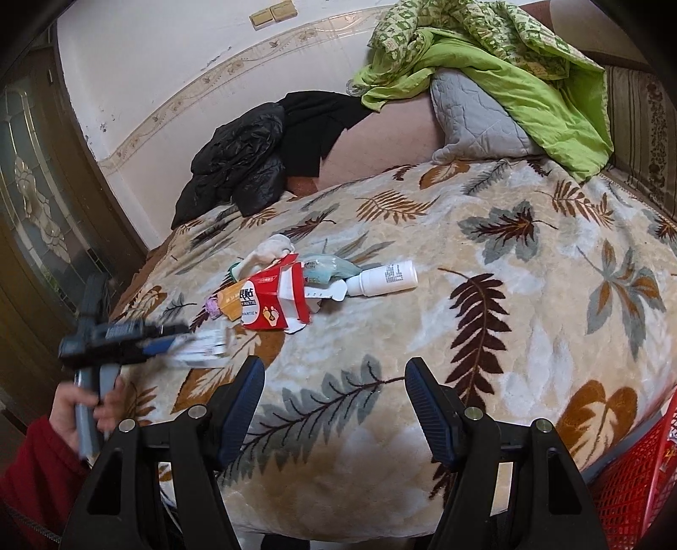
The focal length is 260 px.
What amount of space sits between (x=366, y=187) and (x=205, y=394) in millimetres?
523

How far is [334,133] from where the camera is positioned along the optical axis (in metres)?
0.63

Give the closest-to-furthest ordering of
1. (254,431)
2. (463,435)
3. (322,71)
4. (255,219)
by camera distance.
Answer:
(463,435) → (254,431) → (255,219) → (322,71)

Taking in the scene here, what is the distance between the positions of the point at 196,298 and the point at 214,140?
62.5cm

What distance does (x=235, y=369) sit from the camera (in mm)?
266

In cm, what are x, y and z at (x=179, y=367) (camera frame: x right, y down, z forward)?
(-20.7, 10.1, 29.5)

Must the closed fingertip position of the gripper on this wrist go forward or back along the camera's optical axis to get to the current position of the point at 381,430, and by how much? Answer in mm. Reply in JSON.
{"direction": "forward", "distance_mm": 43}

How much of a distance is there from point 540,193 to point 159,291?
81.0cm

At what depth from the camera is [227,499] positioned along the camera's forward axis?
16.5cm

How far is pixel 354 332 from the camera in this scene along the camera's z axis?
0.830ft

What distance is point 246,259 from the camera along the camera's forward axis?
0.38 metres

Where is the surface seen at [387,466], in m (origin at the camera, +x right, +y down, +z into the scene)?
(0.038, 0.124, 0.153)

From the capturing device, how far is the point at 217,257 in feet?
1.60

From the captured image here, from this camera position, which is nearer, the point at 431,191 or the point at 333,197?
the point at 431,191

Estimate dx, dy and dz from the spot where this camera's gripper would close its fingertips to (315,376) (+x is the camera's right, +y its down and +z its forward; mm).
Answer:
(-18, 39, 98)

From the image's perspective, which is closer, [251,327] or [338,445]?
[338,445]

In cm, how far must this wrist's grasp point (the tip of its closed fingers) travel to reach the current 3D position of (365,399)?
8.5

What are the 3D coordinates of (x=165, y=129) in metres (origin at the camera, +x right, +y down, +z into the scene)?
(-0.728, -0.706, 0.778)

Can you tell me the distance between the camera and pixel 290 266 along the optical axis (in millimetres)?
278

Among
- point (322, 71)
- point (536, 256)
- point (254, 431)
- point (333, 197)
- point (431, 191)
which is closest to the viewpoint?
point (254, 431)

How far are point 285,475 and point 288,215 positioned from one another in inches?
21.23

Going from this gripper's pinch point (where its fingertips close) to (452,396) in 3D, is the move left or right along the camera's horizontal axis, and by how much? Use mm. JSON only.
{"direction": "right", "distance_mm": 42}

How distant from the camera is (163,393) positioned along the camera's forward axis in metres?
0.27

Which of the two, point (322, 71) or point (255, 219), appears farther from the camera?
point (322, 71)

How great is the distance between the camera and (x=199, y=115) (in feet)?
2.51

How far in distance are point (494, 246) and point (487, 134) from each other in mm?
368

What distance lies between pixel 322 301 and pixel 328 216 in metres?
0.24
